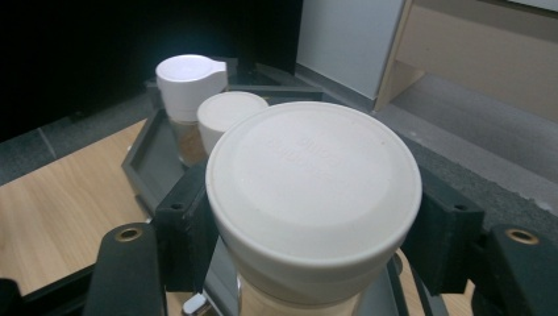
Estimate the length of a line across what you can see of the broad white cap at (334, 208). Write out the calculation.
True size: about 5.0 cm
Edge pixels: (211, 208), (419, 208)
Apparent size = 419 - 211 = 208 px
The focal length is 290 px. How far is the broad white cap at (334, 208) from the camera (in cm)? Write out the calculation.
Distance = focal length * true size / apparent size = 290 * 5.0 / 208 = 7.0 cm
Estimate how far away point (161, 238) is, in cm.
7.2
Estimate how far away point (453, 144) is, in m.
1.730
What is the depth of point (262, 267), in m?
0.067
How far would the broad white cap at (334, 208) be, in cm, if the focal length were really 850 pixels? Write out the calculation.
Distance = focal length * true size / apparent size = 850 * 5.0 / 208 = 20.4 cm
